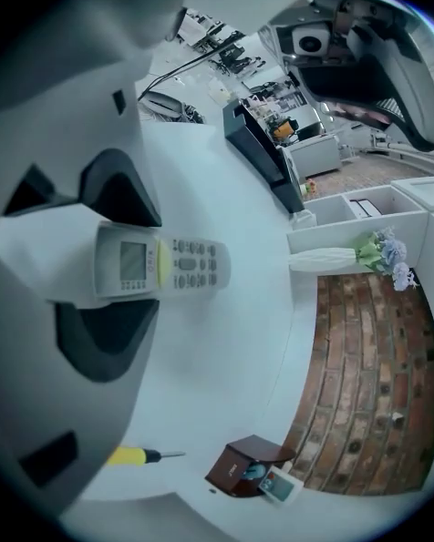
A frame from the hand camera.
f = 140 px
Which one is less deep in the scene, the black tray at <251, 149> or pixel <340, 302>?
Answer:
the black tray at <251, 149>
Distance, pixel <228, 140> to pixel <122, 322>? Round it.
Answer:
35 cm
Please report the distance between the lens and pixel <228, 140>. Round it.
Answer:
22 cm
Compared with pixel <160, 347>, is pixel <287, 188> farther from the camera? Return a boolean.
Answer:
true
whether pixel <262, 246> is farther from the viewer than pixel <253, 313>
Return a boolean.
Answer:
true
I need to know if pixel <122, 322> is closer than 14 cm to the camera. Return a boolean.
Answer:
true
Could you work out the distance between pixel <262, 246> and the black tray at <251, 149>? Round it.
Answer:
22 cm
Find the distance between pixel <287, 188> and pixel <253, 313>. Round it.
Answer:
38 cm
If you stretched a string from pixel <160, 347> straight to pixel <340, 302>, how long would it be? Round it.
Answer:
63 cm
